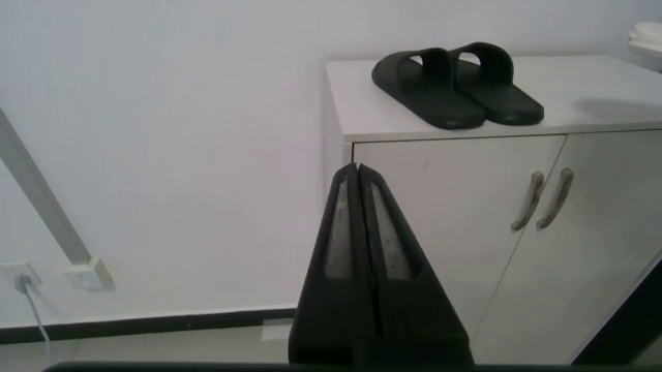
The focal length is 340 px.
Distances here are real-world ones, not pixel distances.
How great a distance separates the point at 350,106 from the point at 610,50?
564 mm

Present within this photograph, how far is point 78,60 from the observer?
1.736 feet

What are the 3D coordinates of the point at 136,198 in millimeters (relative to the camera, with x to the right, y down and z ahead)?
(-394, 21, 679)

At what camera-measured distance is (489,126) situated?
14.17 inches

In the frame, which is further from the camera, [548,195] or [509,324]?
[509,324]

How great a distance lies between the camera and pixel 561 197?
16.21 inches

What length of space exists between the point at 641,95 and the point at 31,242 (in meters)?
1.121

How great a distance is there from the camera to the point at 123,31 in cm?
51.4

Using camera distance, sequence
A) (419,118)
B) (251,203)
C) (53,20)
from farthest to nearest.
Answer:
(251,203) → (53,20) → (419,118)

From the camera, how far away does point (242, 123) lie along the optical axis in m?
0.612

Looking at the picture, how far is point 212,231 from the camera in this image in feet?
2.444

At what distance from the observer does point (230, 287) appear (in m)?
0.853

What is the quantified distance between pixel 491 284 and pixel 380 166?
0.997ft

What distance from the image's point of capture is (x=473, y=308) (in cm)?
55.6

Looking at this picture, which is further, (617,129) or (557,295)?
(557,295)

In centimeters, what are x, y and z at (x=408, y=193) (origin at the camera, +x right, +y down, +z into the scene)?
(8.8, 0.6, 38.8)

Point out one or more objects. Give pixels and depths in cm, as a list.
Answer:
- paired handles (533, 200): 41.3 cm

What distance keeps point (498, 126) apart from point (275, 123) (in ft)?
1.258
